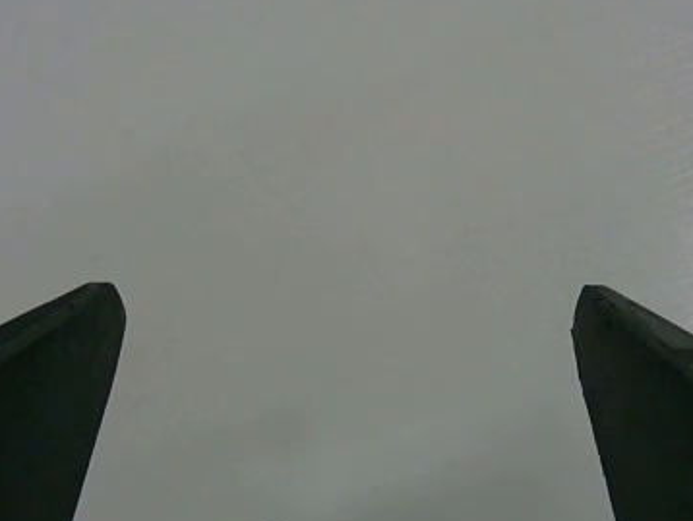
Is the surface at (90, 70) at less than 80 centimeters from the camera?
Yep.
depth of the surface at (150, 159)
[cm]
37.0 centimeters.
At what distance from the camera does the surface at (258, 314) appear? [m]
0.334 meters.
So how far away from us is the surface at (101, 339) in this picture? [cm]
14.4 centimeters.
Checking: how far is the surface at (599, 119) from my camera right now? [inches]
11.6 inches.
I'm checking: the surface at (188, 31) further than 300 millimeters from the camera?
Yep.
